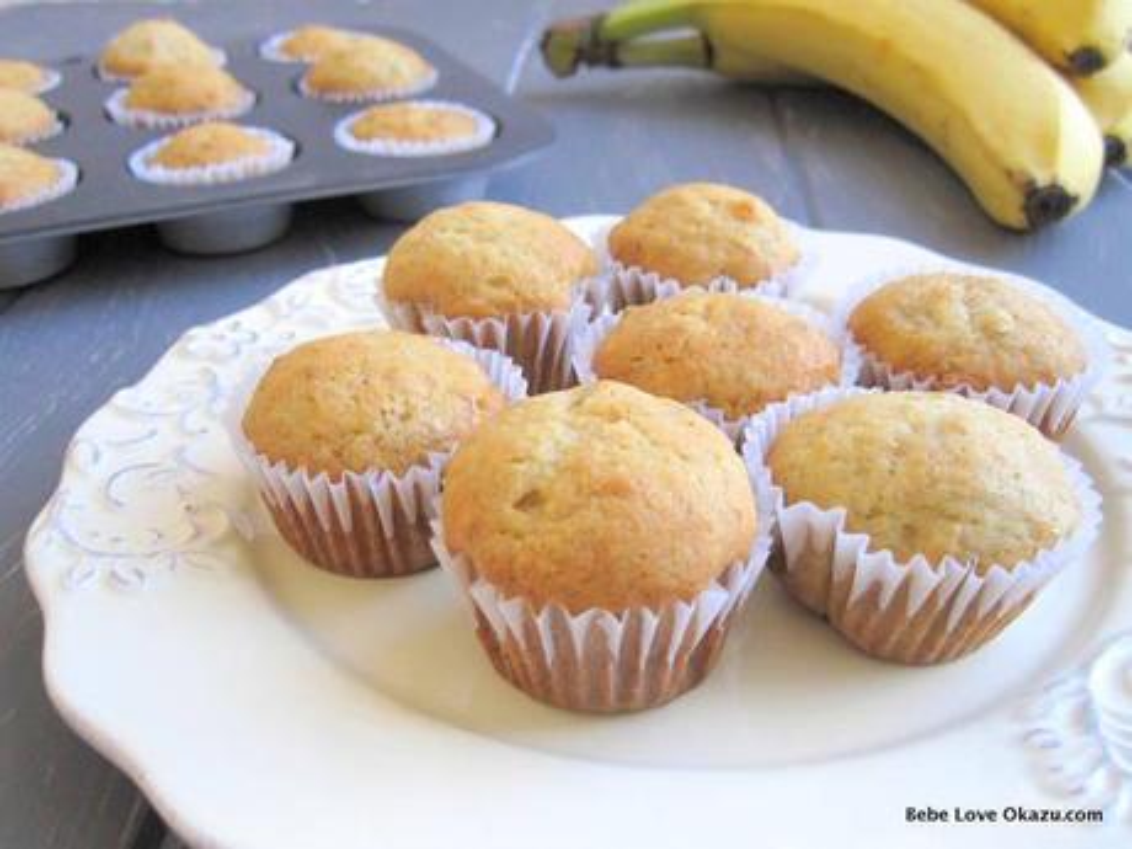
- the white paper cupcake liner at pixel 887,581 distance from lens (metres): 0.362
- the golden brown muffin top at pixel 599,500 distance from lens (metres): 0.348
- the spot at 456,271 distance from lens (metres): 0.453
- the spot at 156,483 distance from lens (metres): 0.409
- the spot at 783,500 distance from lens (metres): 0.375
